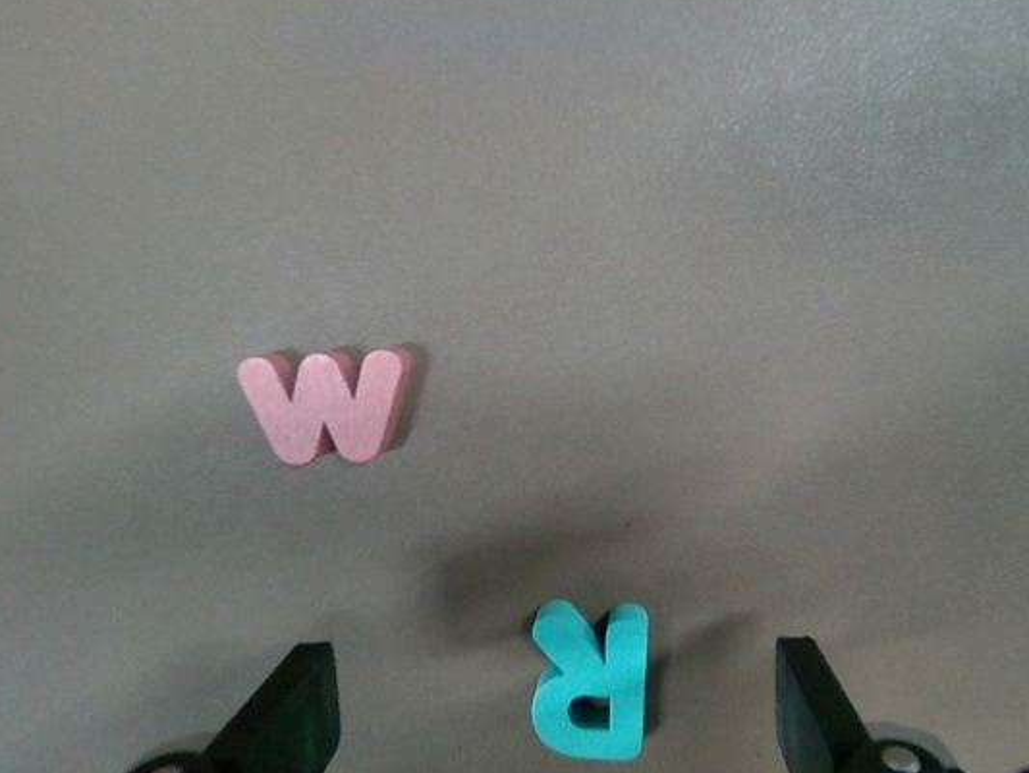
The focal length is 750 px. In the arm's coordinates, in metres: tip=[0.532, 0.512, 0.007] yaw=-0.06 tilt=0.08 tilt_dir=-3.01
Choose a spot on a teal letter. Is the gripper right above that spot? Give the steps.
Teal letter: pixel (587, 712)
Going straight down, the gripper lands at: (557, 648)
Error right in the picture ~ 0.006 m
Error up in the picture ~ -0.019 m
Picture right, in the arm's axes = (cos(yaw), sin(yaw)) = (cos(-0.06), sin(-0.06)) = (0.998, -0.060)
Picture up, in the arm's axes = (-sin(yaw), cos(yaw)) = (0.060, 0.998)
Move = error right * picture right + error up * picture up = 0.006 * (0.998, -0.060) + (-0.019) * (0.060, 0.998) = (0.005, -0.019) m
Target = tip + move = (0.532, 0.512) + (0.005, -0.019) = (0.537, 0.493) m
Length of the move = sqrt(0.005**2 + (-0.019)**2) = 0.01965 m
Lined up (within 0.02 m)? 0.01965 < 0.02, so yes
